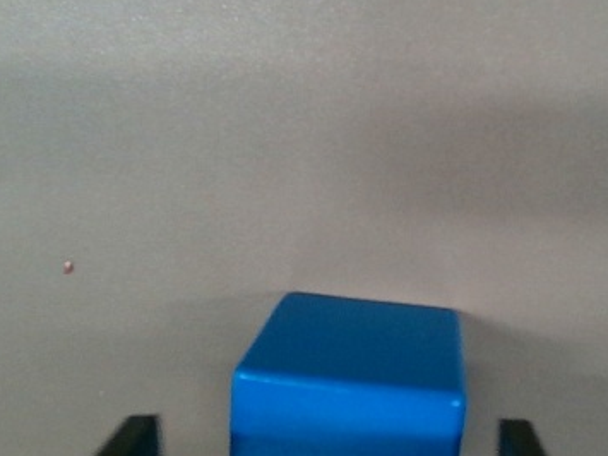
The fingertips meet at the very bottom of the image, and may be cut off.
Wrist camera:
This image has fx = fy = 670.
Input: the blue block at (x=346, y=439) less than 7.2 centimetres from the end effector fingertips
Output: yep
